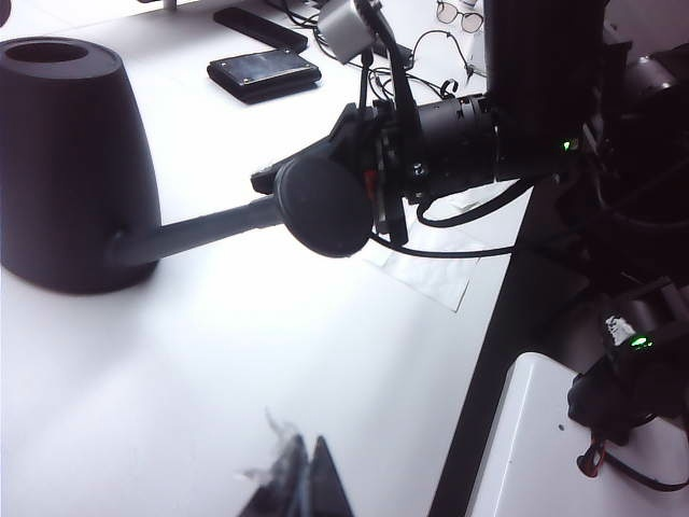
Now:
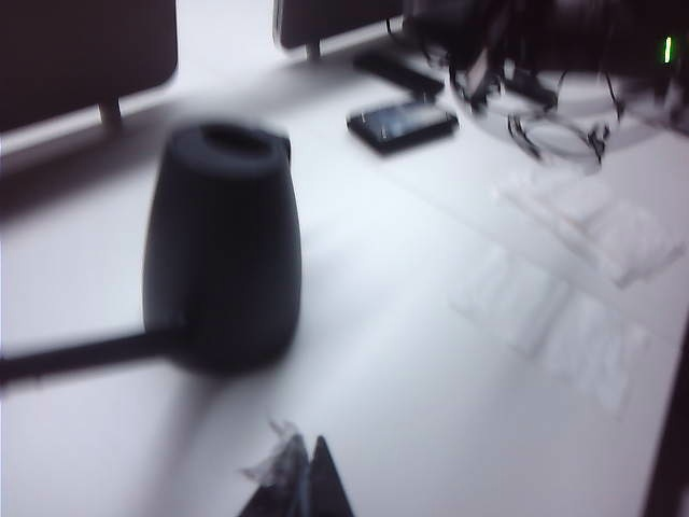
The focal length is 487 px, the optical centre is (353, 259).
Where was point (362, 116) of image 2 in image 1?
[221, 61]
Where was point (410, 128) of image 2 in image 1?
[272, 73]
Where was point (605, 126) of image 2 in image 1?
[455, 82]
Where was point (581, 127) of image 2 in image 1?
[434, 81]
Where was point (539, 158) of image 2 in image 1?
hidden
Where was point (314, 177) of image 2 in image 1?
[174, 120]
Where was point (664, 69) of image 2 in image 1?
moved
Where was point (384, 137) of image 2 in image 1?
[246, 80]
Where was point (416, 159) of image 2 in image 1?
[279, 106]
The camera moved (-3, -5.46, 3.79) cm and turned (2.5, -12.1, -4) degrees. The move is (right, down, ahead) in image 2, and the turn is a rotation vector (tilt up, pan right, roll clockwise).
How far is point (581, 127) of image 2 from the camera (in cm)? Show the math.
In image 1: (434, 81)
Lens distortion: small
Corrected for the turn = (434, 81) rotated by (-2.5, 12.1, 4) degrees = (556, 105)
Disparity in x = 556 − 581 = -25 px
Pixels from centre = 556 − 353 = 203 px
Depth = (focal length × move right − pixels from centre × move ahead) ÷ disparity = (487 × (-3) − 203 × 3.79) ÷ (-25) = (-1461 − 769.37) ÷ (-25) = -2230.37 ÷ (-25) = 89.2 cm
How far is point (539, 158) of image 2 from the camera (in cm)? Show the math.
In image 1: hidden, so can't triangulate
Estimated depth ≈ 78.2 cm
